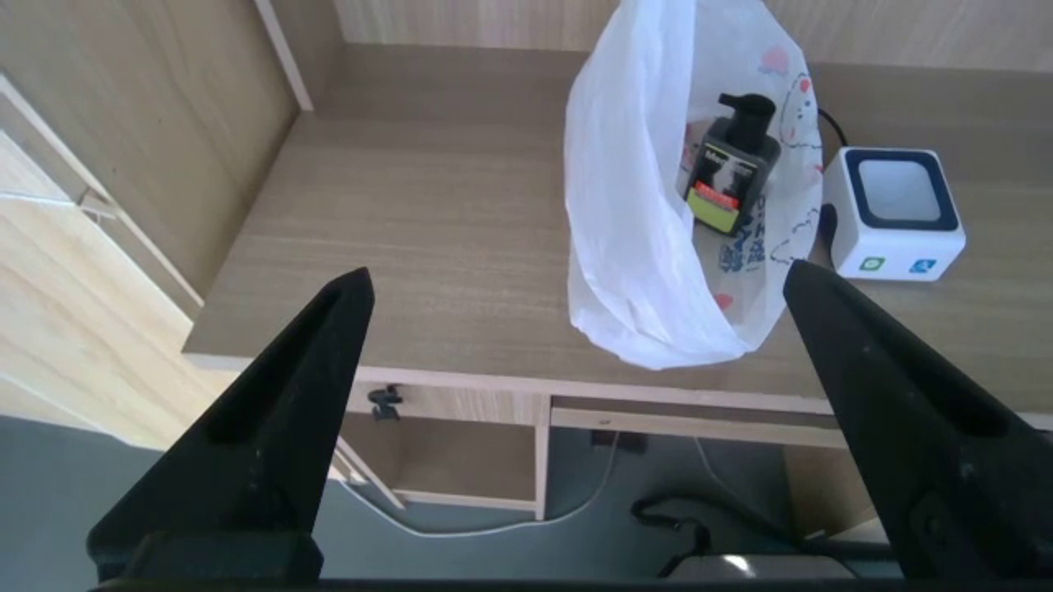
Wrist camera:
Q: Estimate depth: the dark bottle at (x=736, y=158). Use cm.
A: I'd say 46.6 cm.
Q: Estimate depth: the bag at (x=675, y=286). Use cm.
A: I'd say 35.3 cm.
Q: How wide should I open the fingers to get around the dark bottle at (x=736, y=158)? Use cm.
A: It measures about 5.9 cm.
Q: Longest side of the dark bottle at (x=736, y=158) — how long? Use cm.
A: Estimated 12.7 cm.
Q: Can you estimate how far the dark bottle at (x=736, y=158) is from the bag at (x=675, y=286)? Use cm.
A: Somewhere around 18.2 cm.
